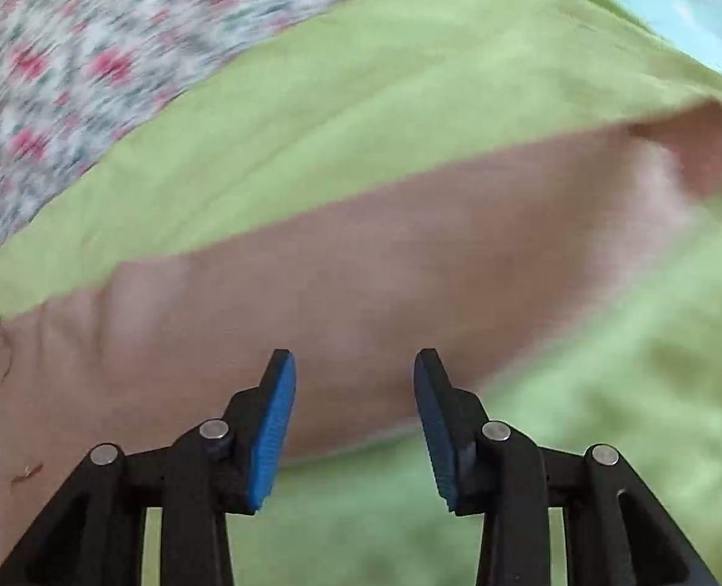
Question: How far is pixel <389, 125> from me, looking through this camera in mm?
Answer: Approx. 254 millimetres.

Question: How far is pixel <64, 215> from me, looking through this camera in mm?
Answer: Approx. 328 millimetres.

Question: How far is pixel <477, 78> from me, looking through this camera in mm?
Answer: Approx. 254 millimetres.

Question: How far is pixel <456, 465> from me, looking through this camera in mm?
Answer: Approx. 71 millimetres.

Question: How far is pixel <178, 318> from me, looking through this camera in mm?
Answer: Approx. 235 millimetres.

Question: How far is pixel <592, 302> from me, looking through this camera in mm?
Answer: Approx. 149 millimetres.

